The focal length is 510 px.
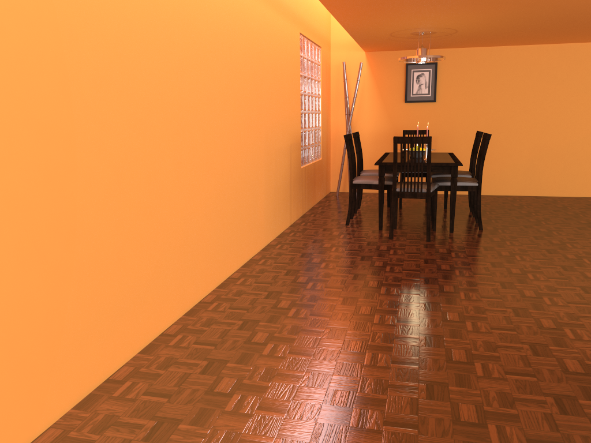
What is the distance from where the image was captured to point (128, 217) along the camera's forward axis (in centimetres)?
202

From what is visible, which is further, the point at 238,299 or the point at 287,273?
the point at 287,273

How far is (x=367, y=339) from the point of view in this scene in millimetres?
2225

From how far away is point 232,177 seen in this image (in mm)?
3129

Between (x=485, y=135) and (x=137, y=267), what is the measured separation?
332 centimetres

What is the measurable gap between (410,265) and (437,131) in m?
3.32

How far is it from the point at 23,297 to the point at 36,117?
532 millimetres

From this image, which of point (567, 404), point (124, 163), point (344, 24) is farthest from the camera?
point (344, 24)

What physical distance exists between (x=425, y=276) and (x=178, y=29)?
76.3 inches

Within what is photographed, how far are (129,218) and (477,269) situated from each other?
217 centimetres

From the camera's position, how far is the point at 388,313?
8.25 feet

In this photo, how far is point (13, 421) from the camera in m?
1.47

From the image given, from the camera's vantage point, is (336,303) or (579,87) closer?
(336,303)

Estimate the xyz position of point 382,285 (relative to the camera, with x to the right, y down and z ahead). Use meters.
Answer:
(0.50, 0.37, 2.93)

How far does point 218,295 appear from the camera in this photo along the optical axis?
2.80m

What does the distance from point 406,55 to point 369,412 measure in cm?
523

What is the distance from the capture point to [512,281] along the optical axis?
2977mm

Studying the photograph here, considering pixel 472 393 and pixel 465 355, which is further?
pixel 465 355

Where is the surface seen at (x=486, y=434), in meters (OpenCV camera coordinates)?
(0.58, 0.65, 1.55)

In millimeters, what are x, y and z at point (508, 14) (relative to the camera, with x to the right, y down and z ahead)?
(1658, -1613, 3991)

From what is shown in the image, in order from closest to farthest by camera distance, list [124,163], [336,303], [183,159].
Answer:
[124,163] < [183,159] < [336,303]

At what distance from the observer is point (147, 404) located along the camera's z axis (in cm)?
174

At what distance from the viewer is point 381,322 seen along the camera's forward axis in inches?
94.9
